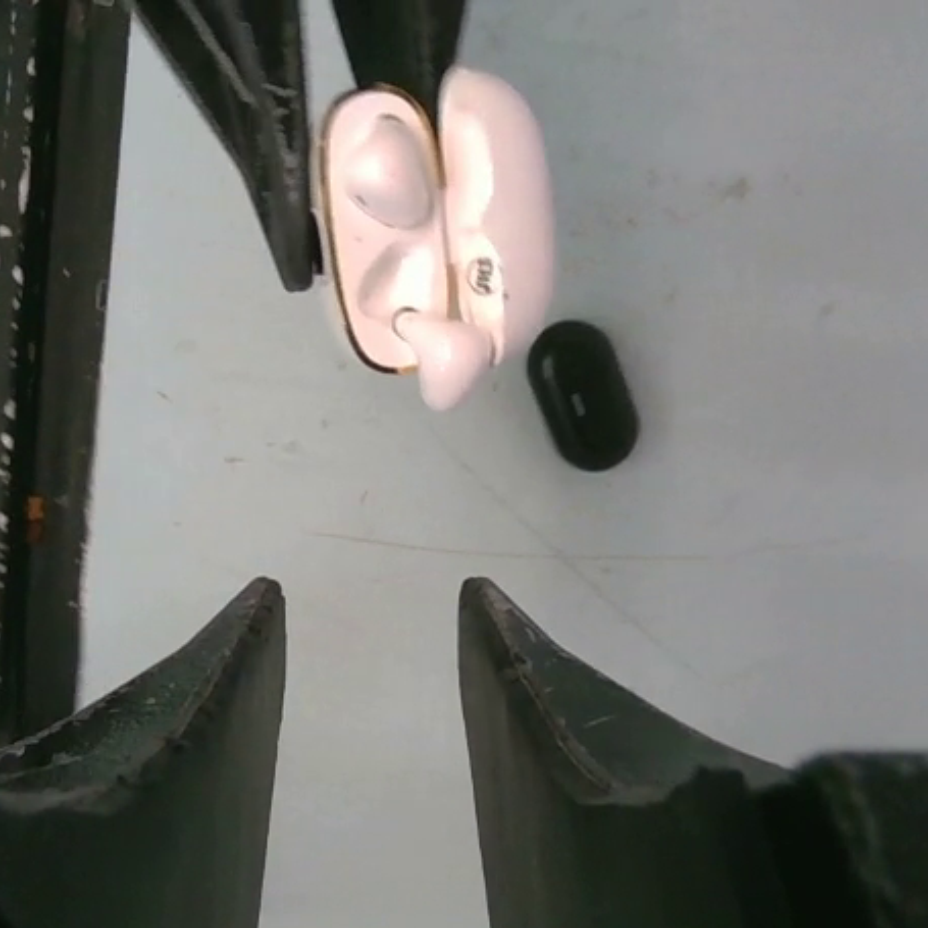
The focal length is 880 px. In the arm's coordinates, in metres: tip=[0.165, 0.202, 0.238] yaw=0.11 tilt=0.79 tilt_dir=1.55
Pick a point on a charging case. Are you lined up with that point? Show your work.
Charging case: at (433, 184)
Going straight down, the gripper lands at: (303, 475)
Gap right in the image ≈ 0.015 m
Gap up in the image ≈ 0.072 m
Image right, in the arm's axes = (cos(yaw), sin(yaw)) = (cos(0.11), sin(0.11)) = (0.994, 0.110)
Image up, in the arm's axes = (-sin(yaw), cos(yaw)) = (-0.110, 0.994)
Move = gap right × image right + gap up × image up = 0.015 × (0.994, 0.110) + 0.072 × (-0.110, 0.994) = (0.007, 0.073) m
New position = tip + move = (0.165, 0.202) + (0.007, 0.073) = (0.172, 0.275) m
Length of the move = √(0.007² + 0.073²) = 0.073 m
Lined up (within 0.02 m)? 0.073 ≥ 0.02, so no
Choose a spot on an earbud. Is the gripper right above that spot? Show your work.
Earbud: at (451, 345)
Going straight down, the gripper lands at: (303, 475)
Gap right in the image ≈ 0.018 m
Gap up in the image ≈ 0.042 m
Image right, in the arm's axes = (cos(yaw), sin(yaw)) = (cos(0.11), sin(0.11)) = (0.994, 0.110)
Image up, in the arm's axes = (-sin(yaw), cos(yaw)) = (-0.110, 0.994)
Move = gap right × image right + gap up × image up = 0.018 × (0.994, 0.110) + 0.042 × (-0.110, 0.994) = (0.013, 0.044) m
New position = tip + move = (0.165, 0.202) + (0.013, 0.044) = (0.178, 0.246) m
Length of the move = √(0.013² + 0.044²) = 0.046 m
Lined up (within 0.02 m)? 0.046 ≥ 0.02, so no
